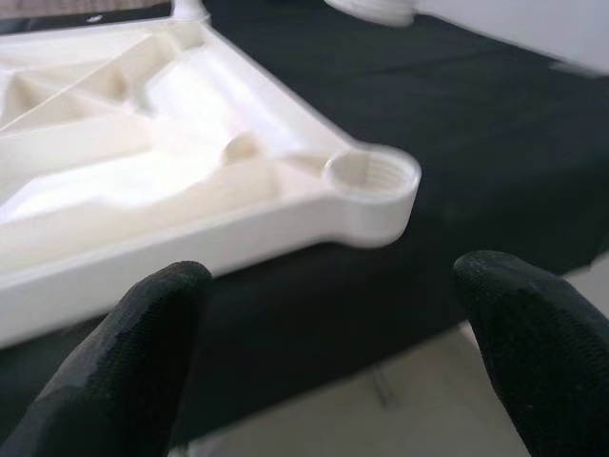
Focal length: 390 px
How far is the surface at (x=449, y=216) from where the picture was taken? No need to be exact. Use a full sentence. In this image, the depth of the surface at (x=449, y=216) is roughly 25 cm.
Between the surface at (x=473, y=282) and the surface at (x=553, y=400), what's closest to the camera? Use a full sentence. Comparing the surface at (x=473, y=282) with the surface at (x=553, y=400), the nearer to the camera is the surface at (x=553, y=400).
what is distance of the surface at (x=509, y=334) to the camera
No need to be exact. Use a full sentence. The estimated depth of the surface at (x=509, y=334) from the camera is 8 cm.
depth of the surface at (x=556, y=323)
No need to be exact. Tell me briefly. The surface at (x=556, y=323) sits 7 cm from the camera.
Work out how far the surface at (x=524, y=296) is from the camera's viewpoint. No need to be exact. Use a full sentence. Along the camera's viewing axis, the surface at (x=524, y=296) is 7 cm out.
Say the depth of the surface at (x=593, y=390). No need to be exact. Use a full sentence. Seen from the camera, the surface at (x=593, y=390) lies at a depth of 6 cm.
